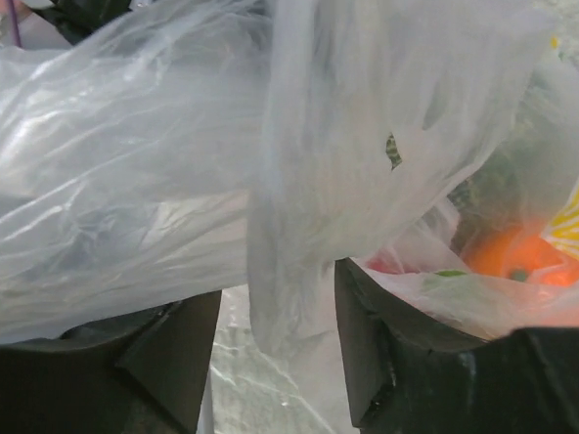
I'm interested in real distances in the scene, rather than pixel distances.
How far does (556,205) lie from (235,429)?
11.51 inches

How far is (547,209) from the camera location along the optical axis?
0.613 feet

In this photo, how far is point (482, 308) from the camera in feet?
0.626

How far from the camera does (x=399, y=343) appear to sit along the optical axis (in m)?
0.069

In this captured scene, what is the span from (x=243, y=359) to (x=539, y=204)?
0.257 m

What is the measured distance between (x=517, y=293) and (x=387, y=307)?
135mm

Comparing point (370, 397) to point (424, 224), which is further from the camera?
point (424, 224)

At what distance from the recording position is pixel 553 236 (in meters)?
0.184

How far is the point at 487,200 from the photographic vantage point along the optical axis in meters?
0.207

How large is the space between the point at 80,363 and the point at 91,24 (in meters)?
0.426

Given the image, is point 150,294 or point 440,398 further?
point 150,294

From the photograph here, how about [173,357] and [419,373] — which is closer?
[419,373]

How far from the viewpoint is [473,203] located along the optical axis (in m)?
0.211

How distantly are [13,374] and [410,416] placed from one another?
56 millimetres

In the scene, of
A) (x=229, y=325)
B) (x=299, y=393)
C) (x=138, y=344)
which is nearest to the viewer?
(x=138, y=344)

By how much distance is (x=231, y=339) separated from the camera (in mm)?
348

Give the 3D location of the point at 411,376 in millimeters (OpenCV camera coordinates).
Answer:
(18, 23, 55)

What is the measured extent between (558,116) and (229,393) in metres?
0.314

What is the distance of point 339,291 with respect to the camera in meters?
0.136

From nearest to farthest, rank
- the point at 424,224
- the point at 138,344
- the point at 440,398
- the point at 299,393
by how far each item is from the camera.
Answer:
the point at 440,398 → the point at 138,344 → the point at 424,224 → the point at 299,393

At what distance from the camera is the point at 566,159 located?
7.24 inches

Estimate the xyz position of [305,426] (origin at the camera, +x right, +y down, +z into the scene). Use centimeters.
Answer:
(1.2, 16.3, 29.7)

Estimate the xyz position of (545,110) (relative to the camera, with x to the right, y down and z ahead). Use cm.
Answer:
(12.9, -5.4, 19.2)
